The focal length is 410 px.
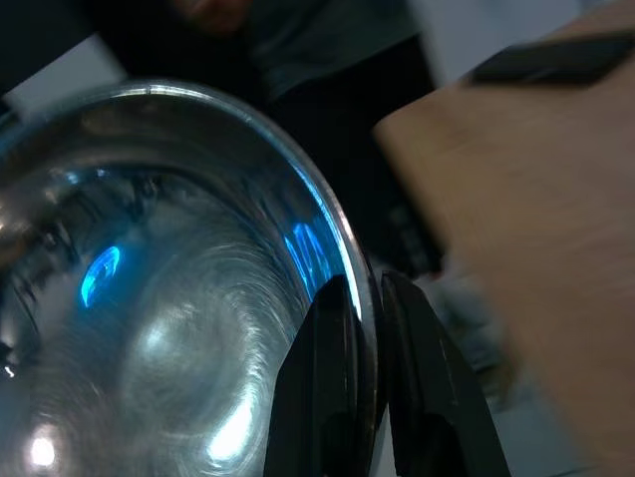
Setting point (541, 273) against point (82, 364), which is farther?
point (541, 273)

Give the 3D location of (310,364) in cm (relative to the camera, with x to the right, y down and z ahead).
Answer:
(-0.1, 2.3, 7.4)

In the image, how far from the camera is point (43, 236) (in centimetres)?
15.5

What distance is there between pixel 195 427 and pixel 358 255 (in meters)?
0.086

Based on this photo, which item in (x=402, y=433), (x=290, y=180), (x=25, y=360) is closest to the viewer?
(x=402, y=433)

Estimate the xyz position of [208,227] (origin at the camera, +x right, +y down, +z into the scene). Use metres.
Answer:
(-0.038, -0.004, 0.141)

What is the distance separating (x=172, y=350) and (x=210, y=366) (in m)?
0.014

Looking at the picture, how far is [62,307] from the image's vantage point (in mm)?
158

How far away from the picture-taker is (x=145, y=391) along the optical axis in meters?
0.131

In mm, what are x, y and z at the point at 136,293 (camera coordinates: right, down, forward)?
(-65, 20, 144)

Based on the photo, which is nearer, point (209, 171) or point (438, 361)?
point (438, 361)

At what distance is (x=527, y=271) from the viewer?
10.19 inches

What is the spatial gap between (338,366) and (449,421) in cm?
2.0

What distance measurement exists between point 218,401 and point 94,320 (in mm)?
61

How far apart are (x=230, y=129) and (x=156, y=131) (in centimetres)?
2.9

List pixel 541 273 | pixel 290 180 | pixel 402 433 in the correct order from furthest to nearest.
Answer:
pixel 541 273, pixel 290 180, pixel 402 433

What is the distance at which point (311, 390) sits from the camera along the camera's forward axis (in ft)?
0.229

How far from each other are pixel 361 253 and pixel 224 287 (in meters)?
0.070

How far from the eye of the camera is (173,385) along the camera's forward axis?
0.129 metres

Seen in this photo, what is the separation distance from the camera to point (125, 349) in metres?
0.138

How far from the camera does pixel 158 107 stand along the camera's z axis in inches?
4.78

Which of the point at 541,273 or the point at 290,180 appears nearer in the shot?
the point at 290,180

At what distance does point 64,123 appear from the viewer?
0.131 meters
